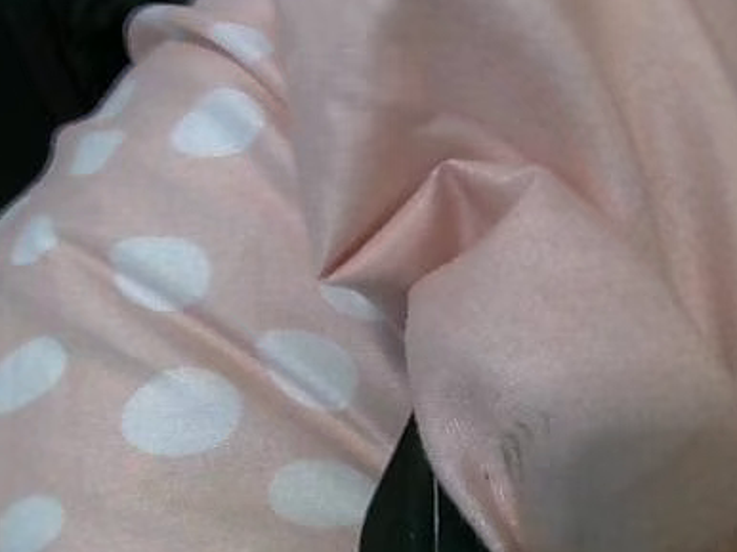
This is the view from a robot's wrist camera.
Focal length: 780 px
Between the pink fabric @ [545, 191] and the spot at [235, 71], the one closer to the camera is the pink fabric @ [545, 191].
The spot at [671, 23] is at a depth of 95 millimetres.
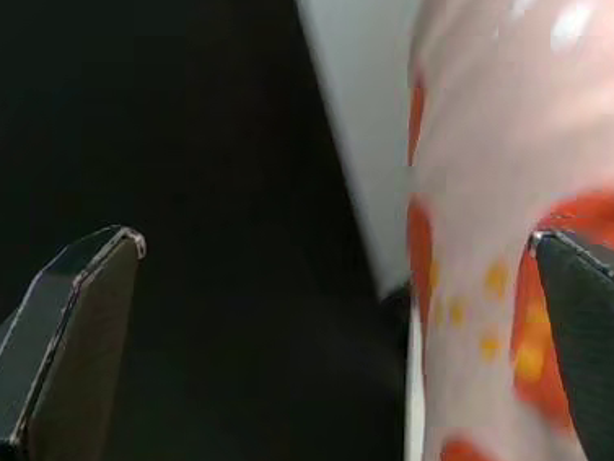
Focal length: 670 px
Between the spot at [569, 206] and the spot at [67, 285], the one closer to the camera is the spot at [67, 285].
The spot at [605, 307] is at a depth of 88 millimetres.
